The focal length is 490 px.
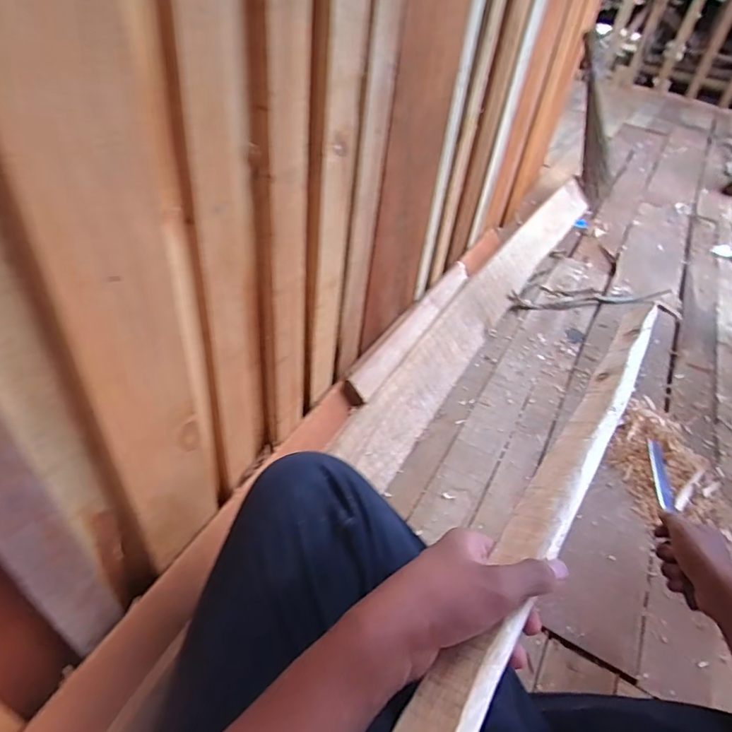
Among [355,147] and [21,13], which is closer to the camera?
[21,13]

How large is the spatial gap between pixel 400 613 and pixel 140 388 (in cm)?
26.9

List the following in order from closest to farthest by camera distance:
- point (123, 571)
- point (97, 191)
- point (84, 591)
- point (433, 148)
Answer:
1. point (97, 191)
2. point (84, 591)
3. point (123, 571)
4. point (433, 148)

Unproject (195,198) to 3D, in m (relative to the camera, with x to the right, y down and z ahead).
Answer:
(-0.137, -0.135, 0.395)

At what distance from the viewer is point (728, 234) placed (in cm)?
184.7

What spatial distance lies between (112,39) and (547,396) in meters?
0.927

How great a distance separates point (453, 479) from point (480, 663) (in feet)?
1.777

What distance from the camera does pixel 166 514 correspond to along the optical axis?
1.705 ft

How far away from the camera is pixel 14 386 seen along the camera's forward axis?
33.1cm

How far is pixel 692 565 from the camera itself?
1.798ft

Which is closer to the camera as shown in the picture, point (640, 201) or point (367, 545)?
point (367, 545)

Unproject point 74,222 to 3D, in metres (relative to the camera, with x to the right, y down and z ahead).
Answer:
(-0.180, -0.089, 0.305)

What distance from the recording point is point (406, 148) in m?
0.696

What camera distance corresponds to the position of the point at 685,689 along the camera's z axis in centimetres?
62.9

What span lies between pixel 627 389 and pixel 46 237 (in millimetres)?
515

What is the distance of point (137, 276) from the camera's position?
1.180ft

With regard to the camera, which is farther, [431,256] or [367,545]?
[431,256]

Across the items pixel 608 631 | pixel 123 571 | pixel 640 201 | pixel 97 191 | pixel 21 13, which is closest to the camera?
pixel 21 13

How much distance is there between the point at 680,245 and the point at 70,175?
5.982 feet

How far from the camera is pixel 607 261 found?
148.0 centimetres

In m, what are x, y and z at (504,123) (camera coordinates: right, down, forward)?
(0.315, -0.551, 1.117)

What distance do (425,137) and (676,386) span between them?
0.774m

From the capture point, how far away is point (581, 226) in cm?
159.0
